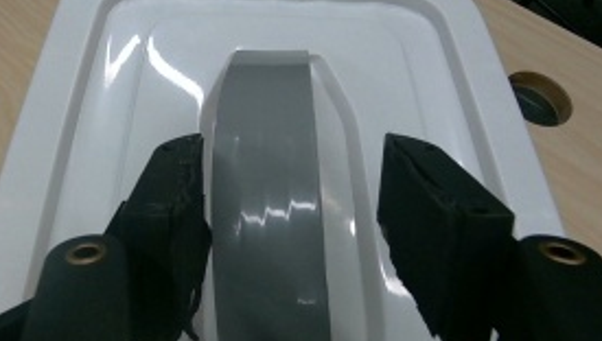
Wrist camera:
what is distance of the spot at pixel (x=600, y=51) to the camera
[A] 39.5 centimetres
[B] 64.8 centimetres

[A] 39.5 centimetres

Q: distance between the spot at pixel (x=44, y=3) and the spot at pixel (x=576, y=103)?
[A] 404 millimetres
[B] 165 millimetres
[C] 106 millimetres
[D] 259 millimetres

[A] 404 millimetres

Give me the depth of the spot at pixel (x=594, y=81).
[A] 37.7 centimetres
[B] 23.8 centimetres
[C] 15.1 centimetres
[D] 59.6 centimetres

[A] 37.7 centimetres

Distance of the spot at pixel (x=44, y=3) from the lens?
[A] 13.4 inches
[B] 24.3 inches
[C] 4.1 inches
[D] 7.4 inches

[A] 13.4 inches

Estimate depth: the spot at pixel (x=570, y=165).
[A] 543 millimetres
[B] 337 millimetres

[B] 337 millimetres

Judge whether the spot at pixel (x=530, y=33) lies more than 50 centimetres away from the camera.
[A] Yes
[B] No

[B] No

